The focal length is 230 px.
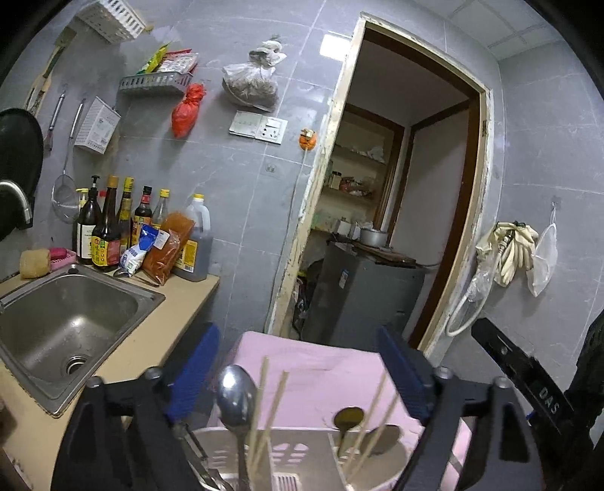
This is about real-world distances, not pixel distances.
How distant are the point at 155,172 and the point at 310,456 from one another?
839mm

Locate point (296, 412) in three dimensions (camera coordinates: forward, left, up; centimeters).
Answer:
(30.6, 0.4, -22.9)

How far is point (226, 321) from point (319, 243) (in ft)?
4.671

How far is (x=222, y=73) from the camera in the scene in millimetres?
565

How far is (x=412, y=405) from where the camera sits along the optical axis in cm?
6.5

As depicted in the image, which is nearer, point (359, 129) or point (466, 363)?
point (466, 363)

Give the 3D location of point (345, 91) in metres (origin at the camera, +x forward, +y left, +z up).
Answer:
(0.633, -0.163, 0.594)

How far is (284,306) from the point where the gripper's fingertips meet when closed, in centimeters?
69.0

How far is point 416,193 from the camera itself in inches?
61.76

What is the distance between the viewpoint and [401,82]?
3.890 feet

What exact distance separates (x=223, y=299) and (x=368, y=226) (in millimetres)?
1534

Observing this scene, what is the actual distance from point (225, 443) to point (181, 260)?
581mm

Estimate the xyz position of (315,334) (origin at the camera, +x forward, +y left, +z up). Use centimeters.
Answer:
(150.9, -11.6, -47.6)

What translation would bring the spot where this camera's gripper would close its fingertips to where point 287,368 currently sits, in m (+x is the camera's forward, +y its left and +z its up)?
(0.275, 0.020, -0.162)

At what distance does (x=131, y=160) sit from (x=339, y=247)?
1224mm

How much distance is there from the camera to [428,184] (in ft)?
4.643

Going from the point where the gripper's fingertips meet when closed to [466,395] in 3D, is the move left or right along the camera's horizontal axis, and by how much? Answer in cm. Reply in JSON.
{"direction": "right", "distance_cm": 5.8}

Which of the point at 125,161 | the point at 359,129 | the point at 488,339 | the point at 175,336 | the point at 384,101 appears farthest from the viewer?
the point at 359,129

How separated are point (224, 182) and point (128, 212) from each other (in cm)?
33.0

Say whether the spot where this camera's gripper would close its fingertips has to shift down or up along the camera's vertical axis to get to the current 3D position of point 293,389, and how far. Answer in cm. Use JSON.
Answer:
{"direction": "down", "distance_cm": 17.8}

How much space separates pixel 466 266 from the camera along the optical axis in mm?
823

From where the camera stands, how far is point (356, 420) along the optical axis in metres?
0.161

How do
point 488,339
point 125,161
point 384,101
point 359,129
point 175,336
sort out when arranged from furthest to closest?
point 359,129, point 384,101, point 125,161, point 175,336, point 488,339

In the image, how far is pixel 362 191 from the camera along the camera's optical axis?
2012mm

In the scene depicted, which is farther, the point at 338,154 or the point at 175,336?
the point at 338,154

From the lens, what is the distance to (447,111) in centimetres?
114.6

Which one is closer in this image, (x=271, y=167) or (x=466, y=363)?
(x=271, y=167)
